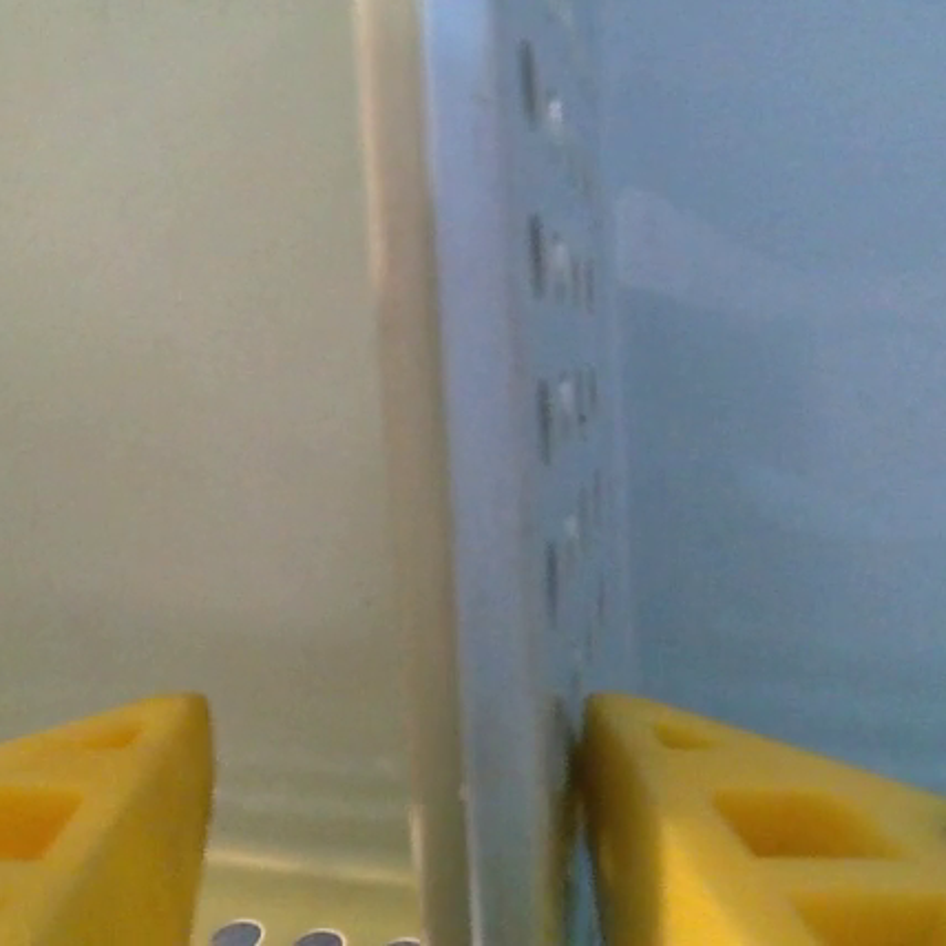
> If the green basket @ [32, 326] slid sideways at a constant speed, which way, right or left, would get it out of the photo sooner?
left
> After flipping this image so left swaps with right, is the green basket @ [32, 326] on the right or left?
right
